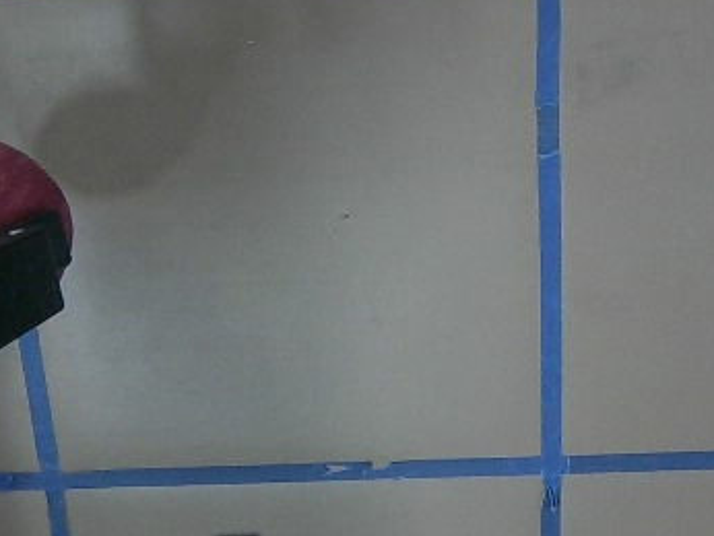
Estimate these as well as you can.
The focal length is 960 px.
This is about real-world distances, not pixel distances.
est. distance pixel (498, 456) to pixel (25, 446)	230 millimeters
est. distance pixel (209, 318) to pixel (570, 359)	171 millimeters
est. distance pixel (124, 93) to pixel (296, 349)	140 millimeters
